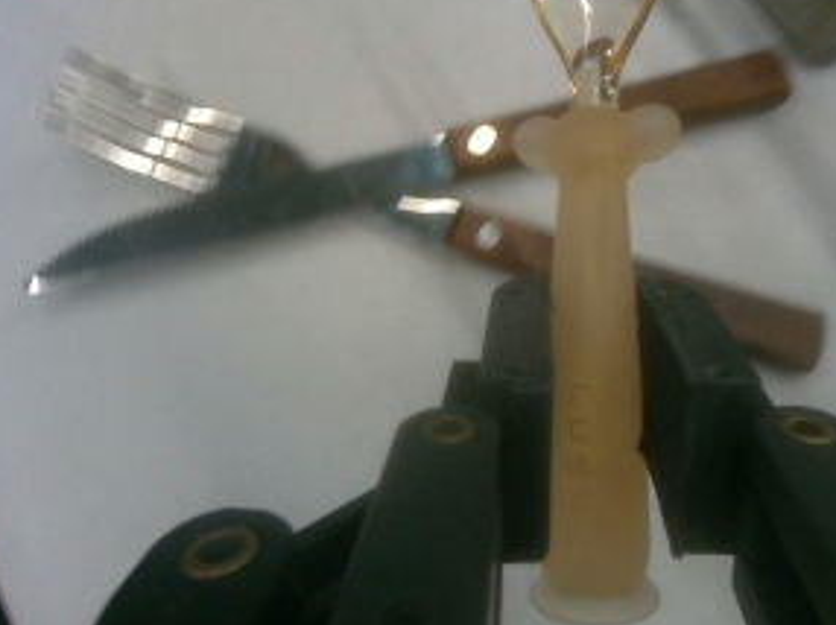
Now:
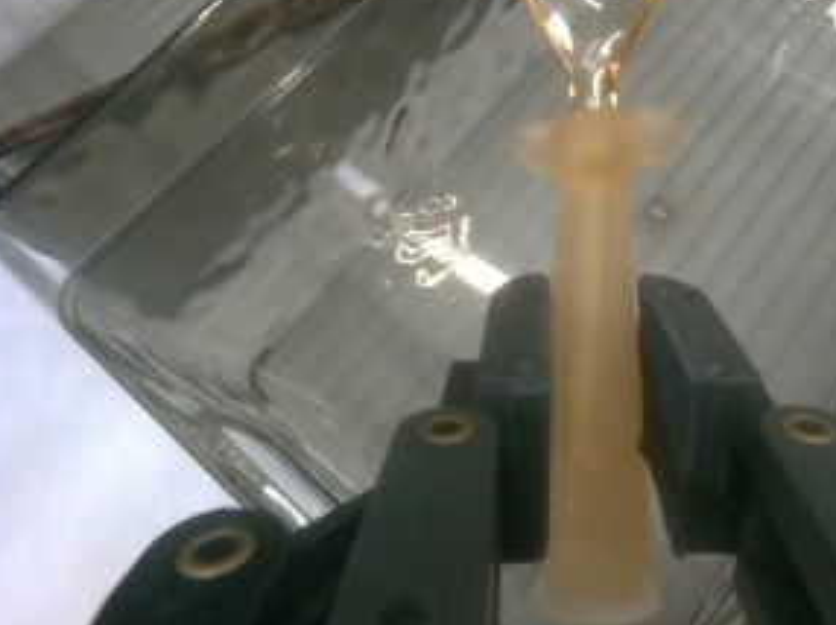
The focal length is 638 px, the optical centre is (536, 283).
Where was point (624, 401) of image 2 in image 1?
moved
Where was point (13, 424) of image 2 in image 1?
out of view
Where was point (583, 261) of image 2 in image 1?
moved
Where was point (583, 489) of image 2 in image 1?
moved
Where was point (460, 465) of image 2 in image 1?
on the gripper
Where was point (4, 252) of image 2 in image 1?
out of view
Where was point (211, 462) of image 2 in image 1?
out of view
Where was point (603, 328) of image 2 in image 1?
moved
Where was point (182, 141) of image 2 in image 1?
out of view
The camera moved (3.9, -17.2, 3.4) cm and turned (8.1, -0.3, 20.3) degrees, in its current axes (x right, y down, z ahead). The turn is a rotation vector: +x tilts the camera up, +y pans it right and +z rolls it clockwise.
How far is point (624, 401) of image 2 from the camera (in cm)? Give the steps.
In image 1: it moved, so can't triangulate
Estimated depth ≈ 8.2 cm
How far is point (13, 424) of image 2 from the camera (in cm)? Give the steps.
In image 1: out of view, so can't triangulate
Estimated depth ≈ 20.5 cm
